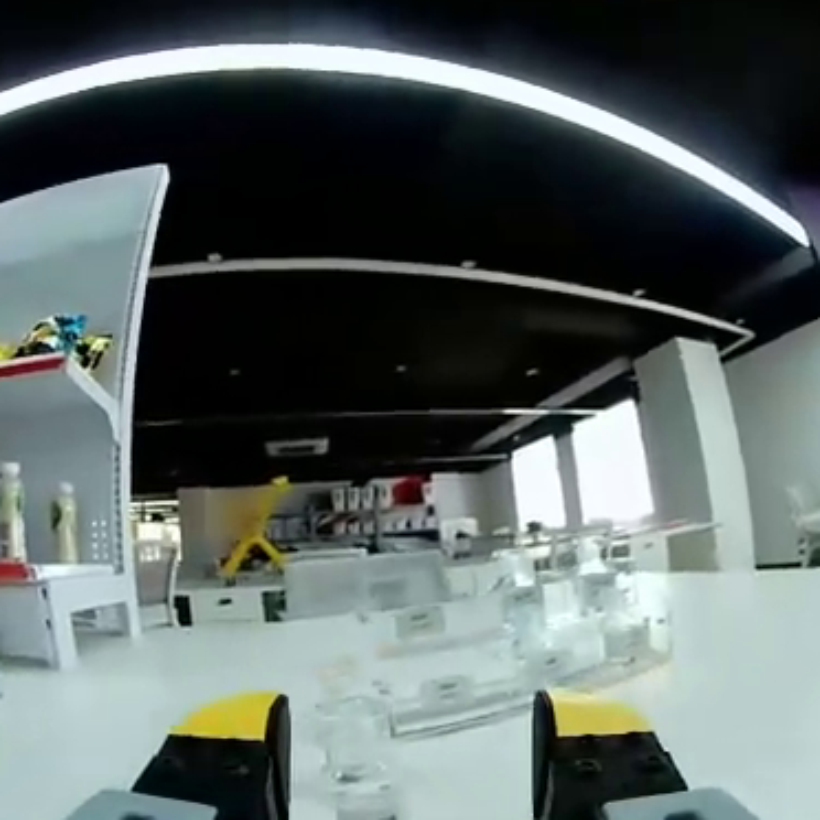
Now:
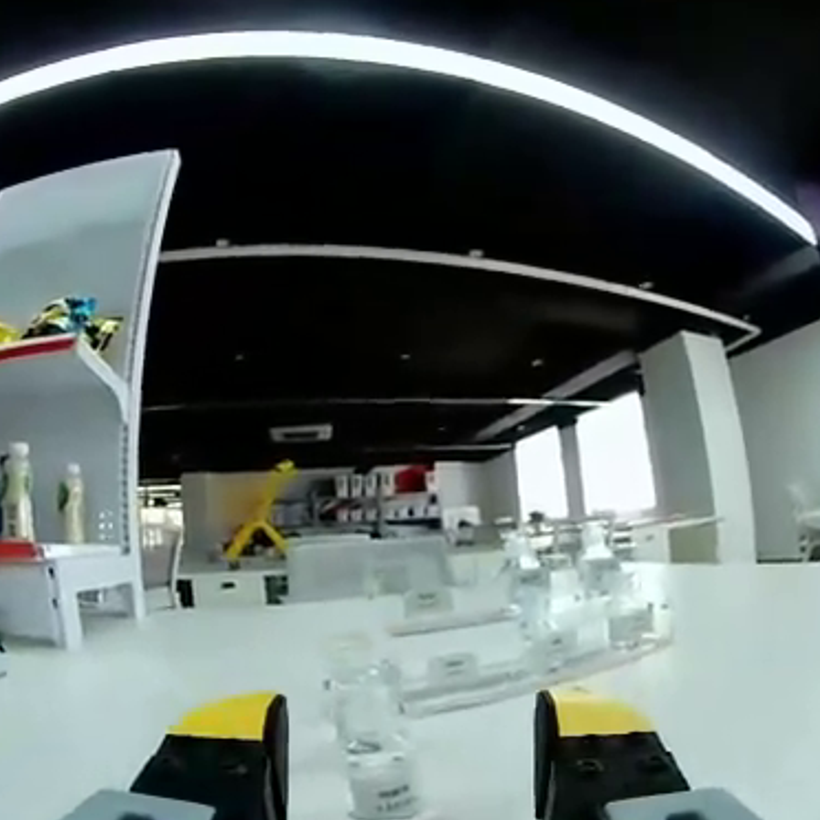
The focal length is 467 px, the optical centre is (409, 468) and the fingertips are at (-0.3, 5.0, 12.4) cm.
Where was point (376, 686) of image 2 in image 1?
[361, 716]
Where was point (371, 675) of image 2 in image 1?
[356, 705]
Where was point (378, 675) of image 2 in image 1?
[363, 705]
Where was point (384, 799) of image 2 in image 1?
out of view
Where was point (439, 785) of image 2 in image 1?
[428, 814]
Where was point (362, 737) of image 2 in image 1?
[347, 769]
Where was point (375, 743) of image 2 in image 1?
[361, 775]
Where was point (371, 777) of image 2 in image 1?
[357, 807]
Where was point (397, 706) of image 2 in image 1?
[388, 731]
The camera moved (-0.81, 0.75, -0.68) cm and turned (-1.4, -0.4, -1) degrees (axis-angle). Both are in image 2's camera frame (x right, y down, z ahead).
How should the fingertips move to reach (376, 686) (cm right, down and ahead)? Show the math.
In image 1: (361, 716)
Lens distortion: too large to triangulate
Estimated depth ≈ 22.2 cm
Right of the camera ≈ -1.7 cm
Down from the camera ≈ 11.2 cm
Offset = (right, down, depth) − fingertips = (-1.7, 11.2, 22.2) − (-0.3, 5.0, 12.4) = (-1.4, 6.2, 9.8) cm
Would closing now pinch that exact spot? no
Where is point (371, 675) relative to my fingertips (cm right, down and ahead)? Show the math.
In image 1: (356, 705)
Lens distortion: too large to triangulate
Estimated depth ≈ 22.6 cm
Right of the camera ≈ -2.0 cm
Down from the camera ≈ 10.8 cm
Offset = (right, down, depth) − fingertips = (-2.0, 10.8, 22.6) − (-0.3, 5.0, 12.4) = (-1.7, 5.8, 10.2) cm
Would closing now pinch that exact spot? no
